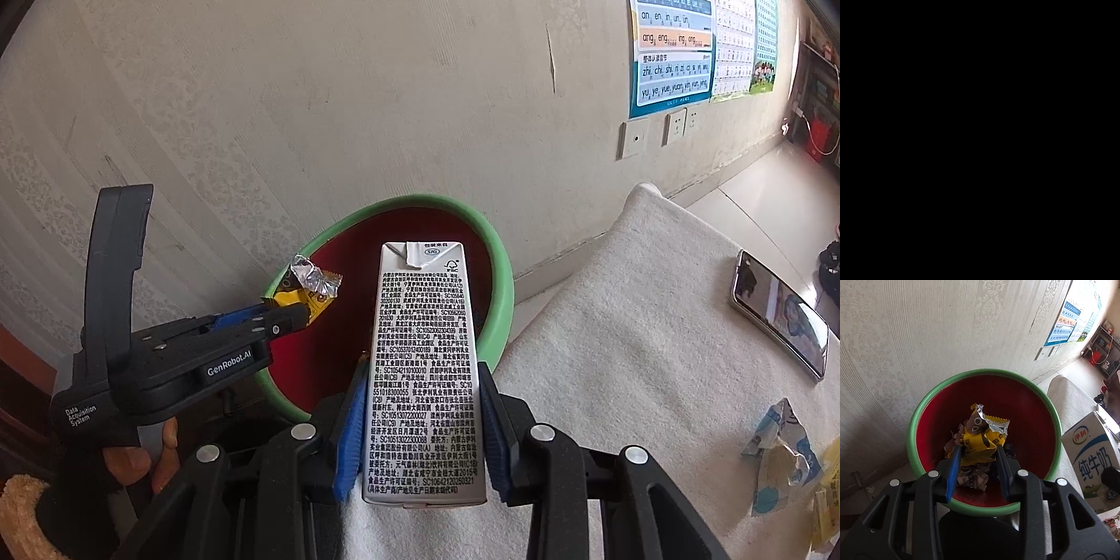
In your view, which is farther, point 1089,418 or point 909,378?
point 909,378

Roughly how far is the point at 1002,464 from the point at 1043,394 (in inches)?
7.07

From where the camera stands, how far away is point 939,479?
7.7 centimetres

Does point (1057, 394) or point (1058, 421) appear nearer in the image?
point (1058, 421)

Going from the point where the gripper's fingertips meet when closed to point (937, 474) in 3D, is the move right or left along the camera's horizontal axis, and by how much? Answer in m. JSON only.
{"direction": "left", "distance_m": 0.027}

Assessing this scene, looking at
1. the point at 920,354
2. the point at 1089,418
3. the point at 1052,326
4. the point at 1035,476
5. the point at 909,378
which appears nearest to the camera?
the point at 1035,476

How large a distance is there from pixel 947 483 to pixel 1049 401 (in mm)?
213

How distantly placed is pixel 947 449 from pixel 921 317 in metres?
0.32

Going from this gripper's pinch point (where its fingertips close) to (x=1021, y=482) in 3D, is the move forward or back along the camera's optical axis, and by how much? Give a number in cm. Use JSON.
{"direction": "back", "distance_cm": 5.9}

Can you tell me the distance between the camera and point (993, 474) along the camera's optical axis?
0.34 meters

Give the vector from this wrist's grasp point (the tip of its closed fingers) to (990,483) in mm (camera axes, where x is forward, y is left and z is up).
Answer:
(203, -31, -143)

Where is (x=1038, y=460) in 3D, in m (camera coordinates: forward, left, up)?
(0.217, -0.107, -0.075)

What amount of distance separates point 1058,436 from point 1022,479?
0.517 feet

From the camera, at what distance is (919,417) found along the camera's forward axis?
188 mm

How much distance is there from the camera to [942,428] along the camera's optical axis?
0.948 feet

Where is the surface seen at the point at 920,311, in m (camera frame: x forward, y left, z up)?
(0.153, 0.102, 0.184)

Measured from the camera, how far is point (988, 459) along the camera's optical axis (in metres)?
0.12

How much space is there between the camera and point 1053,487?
0.217 ft

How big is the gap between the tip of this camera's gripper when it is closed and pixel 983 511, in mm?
76

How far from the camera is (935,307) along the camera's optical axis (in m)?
0.16

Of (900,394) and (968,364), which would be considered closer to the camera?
(900,394)

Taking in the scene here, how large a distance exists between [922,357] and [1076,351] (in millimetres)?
1670

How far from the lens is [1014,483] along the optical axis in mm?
73

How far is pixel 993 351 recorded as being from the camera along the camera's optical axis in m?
0.37

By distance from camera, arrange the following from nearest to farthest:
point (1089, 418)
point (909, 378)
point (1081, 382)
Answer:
point (1089, 418)
point (909, 378)
point (1081, 382)

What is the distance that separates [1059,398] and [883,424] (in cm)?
48.7

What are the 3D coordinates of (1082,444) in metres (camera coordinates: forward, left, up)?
(0.104, -0.104, -0.026)
